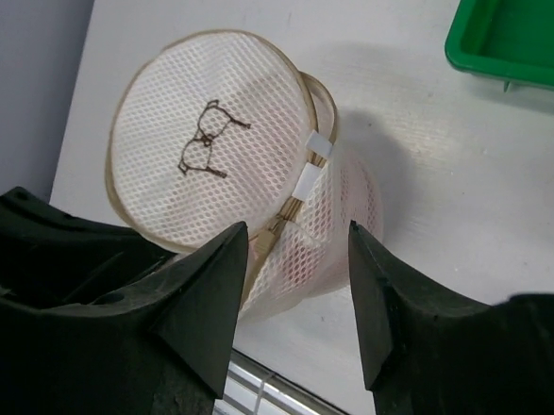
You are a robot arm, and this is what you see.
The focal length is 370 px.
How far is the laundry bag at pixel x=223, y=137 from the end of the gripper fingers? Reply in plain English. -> Distance from the fingertips to the laundry bag at pixel x=223, y=137: 127 millimetres.
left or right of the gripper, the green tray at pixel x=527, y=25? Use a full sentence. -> With respect to the fingers, the green tray at pixel x=527, y=25 is located on the right.
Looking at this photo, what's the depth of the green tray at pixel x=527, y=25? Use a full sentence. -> The green tray at pixel x=527, y=25 is at a depth of 316 millimetres.
